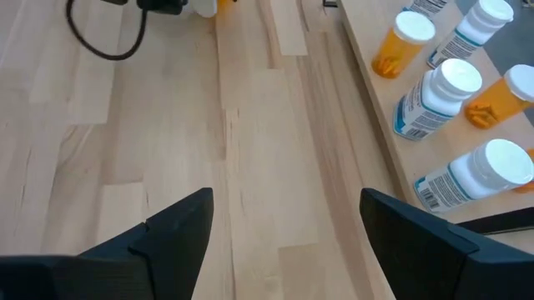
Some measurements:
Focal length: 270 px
If this image is rotated 90 degrees counterclockwise, would the white-capped white medicine bottle at (492, 170) end up below or above the gripper?
above
If the image is split into two equal columns numbered 0 and 1 from the left, which holds the white cap at (414, 28), column 1 or column 0?
column 1
